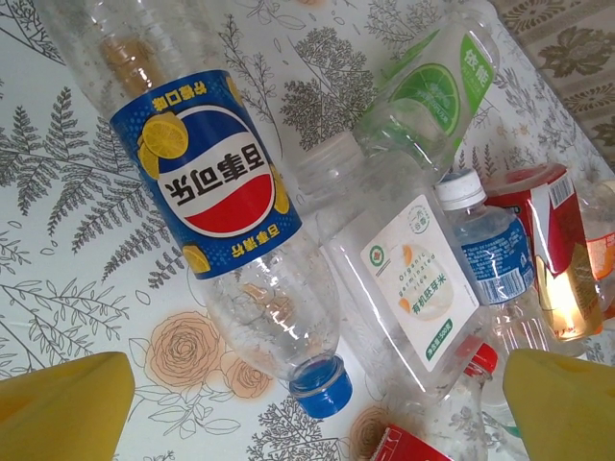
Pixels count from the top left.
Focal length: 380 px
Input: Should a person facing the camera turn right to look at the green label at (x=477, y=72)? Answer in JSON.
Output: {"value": "no"}
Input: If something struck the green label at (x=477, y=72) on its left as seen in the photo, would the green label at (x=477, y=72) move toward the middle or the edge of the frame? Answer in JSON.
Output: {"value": "the edge"}
